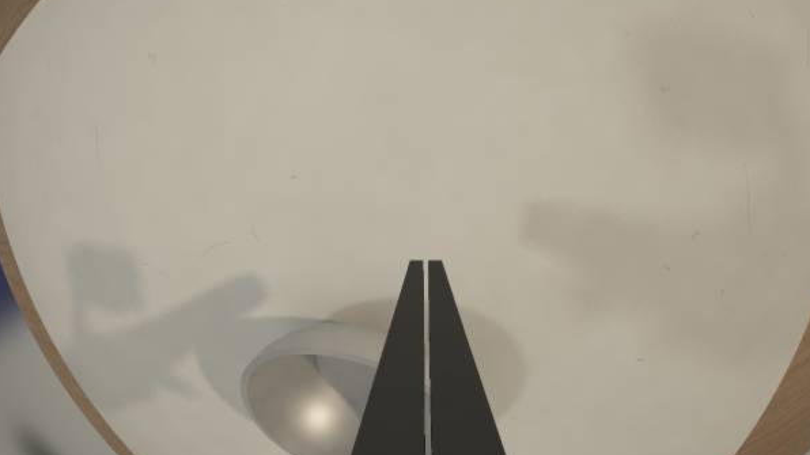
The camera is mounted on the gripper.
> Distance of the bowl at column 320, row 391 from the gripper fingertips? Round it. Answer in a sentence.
The gap between the jaw tips and the bowl is about 12 cm.
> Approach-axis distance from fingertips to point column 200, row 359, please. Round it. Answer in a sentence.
The along-axis distance from the fingertips to point column 200, row 359 works out to 4 cm.
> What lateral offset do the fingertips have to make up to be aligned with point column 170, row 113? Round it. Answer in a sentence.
To be in line with point column 170, row 113, the fingertips should slide 12 cm left.
